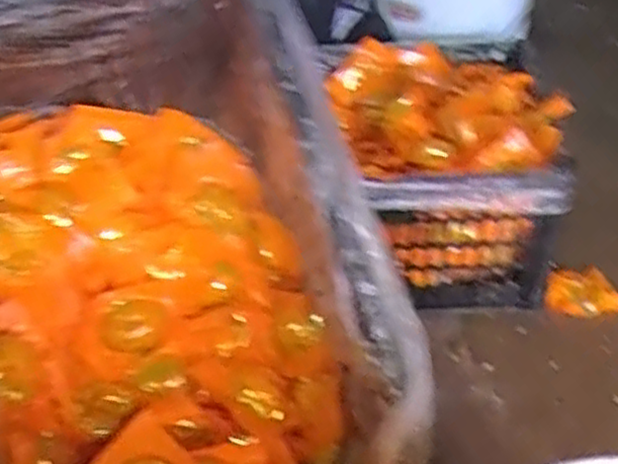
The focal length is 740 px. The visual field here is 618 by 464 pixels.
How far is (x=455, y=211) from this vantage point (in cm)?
90.9

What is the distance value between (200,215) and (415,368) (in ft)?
0.899

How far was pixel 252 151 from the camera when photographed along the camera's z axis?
695mm

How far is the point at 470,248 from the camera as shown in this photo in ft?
3.154

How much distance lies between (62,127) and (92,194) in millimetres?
72

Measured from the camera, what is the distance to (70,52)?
62.6cm

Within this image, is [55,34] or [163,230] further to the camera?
[163,230]

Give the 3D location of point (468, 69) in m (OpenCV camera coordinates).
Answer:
(0.232, -0.236, 1.070)

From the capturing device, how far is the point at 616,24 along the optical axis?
156.0cm

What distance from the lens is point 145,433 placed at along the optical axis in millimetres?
545

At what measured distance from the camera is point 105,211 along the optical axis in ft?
2.153

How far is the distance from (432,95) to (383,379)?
556 mm

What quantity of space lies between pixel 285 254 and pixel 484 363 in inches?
16.12

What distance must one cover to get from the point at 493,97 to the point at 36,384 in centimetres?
65.8

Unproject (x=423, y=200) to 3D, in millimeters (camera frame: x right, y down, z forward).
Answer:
(138, -39, 892)

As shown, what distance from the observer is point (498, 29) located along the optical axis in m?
1.141

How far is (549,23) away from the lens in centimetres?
215.3

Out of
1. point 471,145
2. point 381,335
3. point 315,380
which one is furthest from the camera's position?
point 471,145

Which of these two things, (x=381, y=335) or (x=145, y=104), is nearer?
(x=381, y=335)

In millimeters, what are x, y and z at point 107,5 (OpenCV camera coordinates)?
(-157, -176, 575)

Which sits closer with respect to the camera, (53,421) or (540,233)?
(53,421)

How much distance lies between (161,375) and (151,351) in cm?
2.3

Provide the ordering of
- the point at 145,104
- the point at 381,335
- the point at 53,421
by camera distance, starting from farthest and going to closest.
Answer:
the point at 145,104, the point at 53,421, the point at 381,335
